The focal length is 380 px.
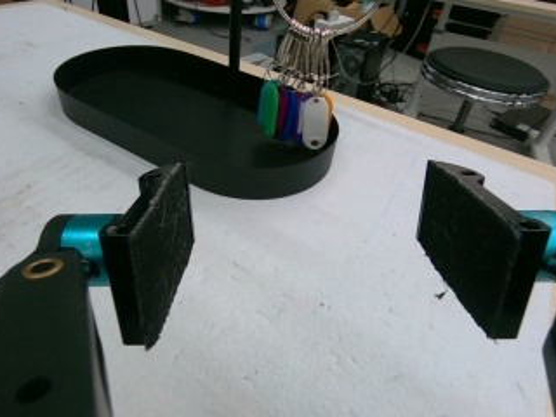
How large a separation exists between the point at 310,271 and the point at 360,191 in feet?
0.337

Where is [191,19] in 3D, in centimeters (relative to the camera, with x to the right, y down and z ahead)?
(-61.2, -134.1, 266.9)

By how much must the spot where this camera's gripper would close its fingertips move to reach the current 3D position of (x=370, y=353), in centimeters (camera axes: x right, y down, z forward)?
(4.2, 7.3, 9.3)

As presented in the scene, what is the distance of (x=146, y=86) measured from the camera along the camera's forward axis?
1.398 feet

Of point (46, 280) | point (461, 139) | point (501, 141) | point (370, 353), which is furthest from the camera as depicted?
point (501, 141)

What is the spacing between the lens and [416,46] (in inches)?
101.23

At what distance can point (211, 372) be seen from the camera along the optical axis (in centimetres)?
18.8

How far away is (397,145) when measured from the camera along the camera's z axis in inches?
15.09

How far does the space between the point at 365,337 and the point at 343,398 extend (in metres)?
0.038

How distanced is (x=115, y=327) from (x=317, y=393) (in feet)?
0.365

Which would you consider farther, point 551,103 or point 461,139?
point 551,103

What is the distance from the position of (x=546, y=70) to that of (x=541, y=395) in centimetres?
177.4

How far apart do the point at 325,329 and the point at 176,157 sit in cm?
17.1

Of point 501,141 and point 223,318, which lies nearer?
point 223,318

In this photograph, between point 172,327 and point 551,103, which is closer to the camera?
point 172,327

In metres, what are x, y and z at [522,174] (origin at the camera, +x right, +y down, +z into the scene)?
(0.237, -0.033, 0.365)

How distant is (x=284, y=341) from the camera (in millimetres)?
205

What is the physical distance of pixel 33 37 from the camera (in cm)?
51.1

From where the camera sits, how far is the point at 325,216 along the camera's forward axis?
11.34 inches

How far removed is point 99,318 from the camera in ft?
0.671

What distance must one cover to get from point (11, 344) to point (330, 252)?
221 millimetres

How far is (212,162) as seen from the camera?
0.906 ft

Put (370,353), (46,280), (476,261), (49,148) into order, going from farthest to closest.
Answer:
(49,148), (370,353), (476,261), (46,280)

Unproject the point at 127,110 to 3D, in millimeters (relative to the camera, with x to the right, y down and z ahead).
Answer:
(-152, -99, 380)

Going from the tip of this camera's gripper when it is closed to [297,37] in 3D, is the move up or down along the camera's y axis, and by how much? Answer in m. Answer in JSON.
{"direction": "up", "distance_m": 0.140}

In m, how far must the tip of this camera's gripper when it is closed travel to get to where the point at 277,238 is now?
0.153

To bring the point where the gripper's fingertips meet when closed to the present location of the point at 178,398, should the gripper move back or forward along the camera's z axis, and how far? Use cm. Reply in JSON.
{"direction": "forward", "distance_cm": 6.5}
